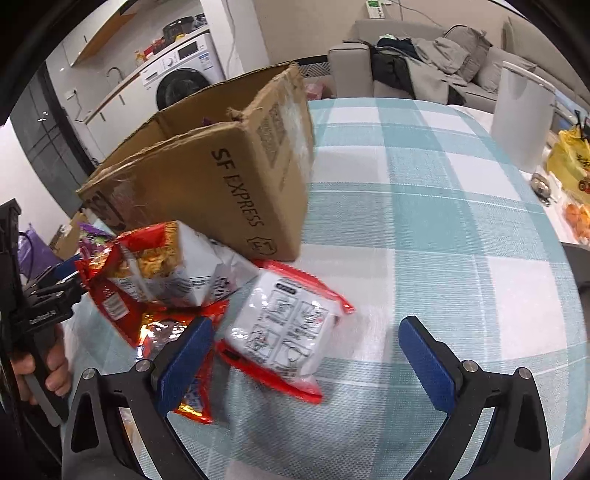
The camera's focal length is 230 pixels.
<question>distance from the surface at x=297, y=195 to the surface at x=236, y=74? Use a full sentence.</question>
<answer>The distance from the surface at x=297, y=195 to the surface at x=236, y=74 is 1540 millimeters.</answer>
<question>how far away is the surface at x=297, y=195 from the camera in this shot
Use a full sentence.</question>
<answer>Relative to the camera, the surface at x=297, y=195 sits at a depth of 164 millimeters.</answer>
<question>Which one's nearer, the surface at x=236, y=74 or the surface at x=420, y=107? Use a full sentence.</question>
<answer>Between the surface at x=420, y=107 and the surface at x=236, y=74, the nearer to the camera turns out to be the surface at x=420, y=107.</answer>
